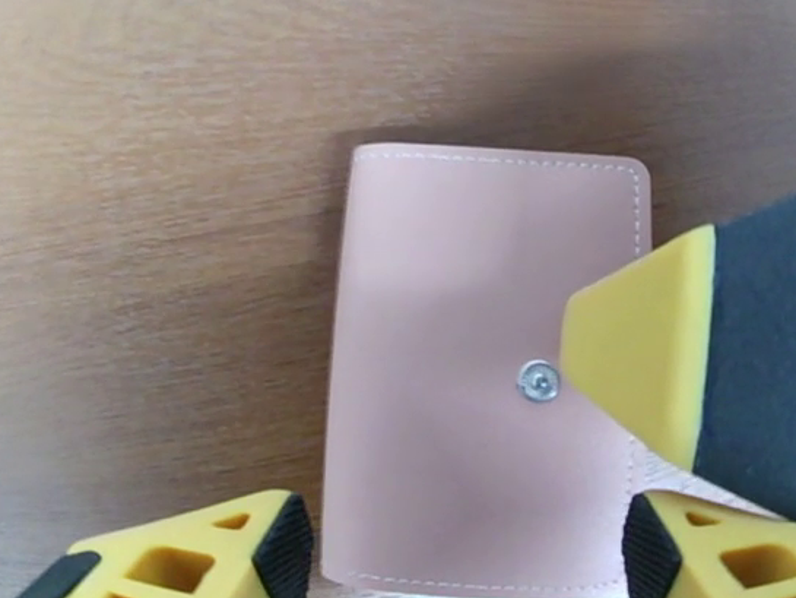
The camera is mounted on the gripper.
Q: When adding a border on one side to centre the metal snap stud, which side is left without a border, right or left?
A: Left.
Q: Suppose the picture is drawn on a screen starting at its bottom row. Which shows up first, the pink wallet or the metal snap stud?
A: The pink wallet.
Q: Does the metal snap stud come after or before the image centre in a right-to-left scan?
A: Before.
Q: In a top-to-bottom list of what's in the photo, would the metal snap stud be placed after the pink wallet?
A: No.
